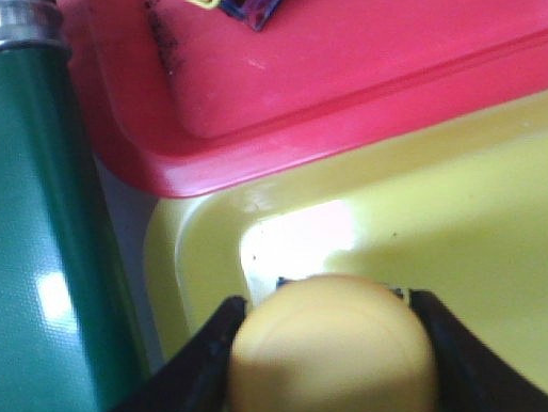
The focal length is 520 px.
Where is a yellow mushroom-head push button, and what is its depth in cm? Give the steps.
Location: (334, 377)
Endpoints: (229, 367), (434, 367)
Size in the image = 434 - 229 = 205 px
Real size ≈ 3.5 cm
Depth = focal length * real size / size in the image = 520 * 3.5 / 205 = 8.9 cm
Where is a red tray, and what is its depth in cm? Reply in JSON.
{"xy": [390, 41], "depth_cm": 19.9}
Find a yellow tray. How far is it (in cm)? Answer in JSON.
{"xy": [524, 209], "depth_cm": 19.0}
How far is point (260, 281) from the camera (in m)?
0.20
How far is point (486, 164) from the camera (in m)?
0.19
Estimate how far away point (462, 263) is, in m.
0.19
